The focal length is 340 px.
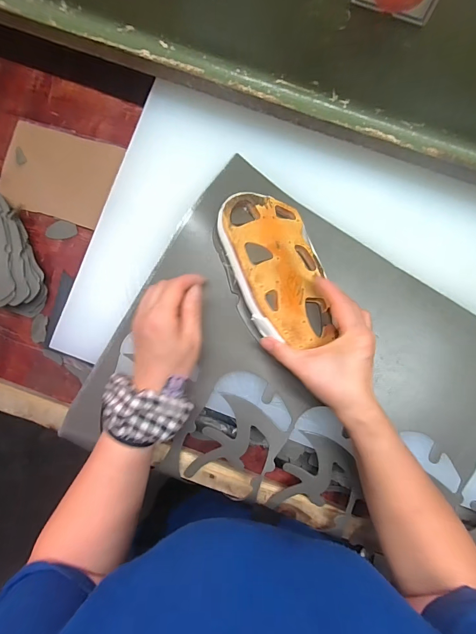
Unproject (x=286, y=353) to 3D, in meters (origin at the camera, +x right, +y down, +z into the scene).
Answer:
(0.049, 0.039, 0.331)

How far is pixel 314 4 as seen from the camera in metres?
0.298

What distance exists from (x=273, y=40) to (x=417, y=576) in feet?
1.705

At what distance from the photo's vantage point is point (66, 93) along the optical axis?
49.4cm

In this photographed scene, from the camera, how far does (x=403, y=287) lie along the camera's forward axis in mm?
408

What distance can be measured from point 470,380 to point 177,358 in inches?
13.50

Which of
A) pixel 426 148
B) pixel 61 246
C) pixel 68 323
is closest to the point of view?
pixel 426 148

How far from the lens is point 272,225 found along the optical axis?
0.382m

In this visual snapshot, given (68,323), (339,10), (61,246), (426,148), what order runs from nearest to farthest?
(339,10) → (426,148) → (68,323) → (61,246)

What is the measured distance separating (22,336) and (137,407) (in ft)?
0.857

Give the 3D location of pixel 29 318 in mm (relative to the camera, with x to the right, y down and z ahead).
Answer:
(-278, 7, 452)

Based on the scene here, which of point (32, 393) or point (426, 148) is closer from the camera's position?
point (426, 148)

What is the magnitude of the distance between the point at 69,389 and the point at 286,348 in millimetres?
308

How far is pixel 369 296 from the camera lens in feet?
1.354

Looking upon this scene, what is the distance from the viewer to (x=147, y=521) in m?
0.487

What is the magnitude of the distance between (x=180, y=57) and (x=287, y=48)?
11.6 cm

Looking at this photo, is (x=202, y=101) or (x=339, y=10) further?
(x=202, y=101)

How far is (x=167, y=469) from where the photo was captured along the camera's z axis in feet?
1.314

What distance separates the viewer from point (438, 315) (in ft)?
1.292

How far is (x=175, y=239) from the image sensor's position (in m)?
0.387

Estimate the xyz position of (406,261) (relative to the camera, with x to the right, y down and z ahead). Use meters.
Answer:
(0.203, -0.062, 0.411)

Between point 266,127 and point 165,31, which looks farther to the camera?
point 266,127

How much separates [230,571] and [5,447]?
4.409ft
